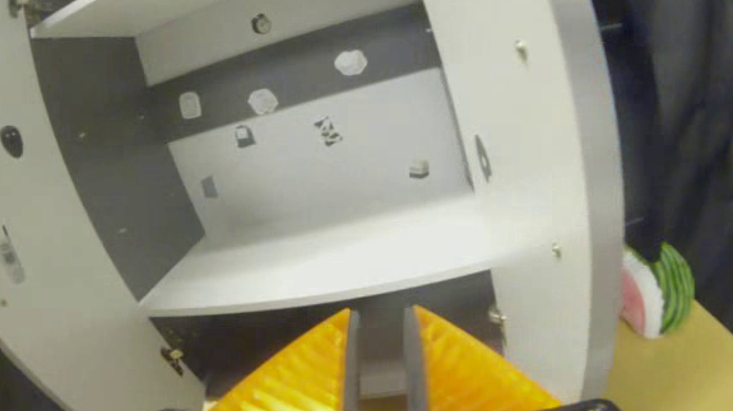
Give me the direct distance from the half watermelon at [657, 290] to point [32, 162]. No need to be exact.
That's roughly 67 centimeters.
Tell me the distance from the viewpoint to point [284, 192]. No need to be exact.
The camera is 59 centimeters from point [284, 192].
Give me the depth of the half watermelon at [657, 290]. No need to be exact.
I'd say 37 centimeters.
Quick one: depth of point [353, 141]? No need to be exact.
It's roughly 55 centimeters from the lens.
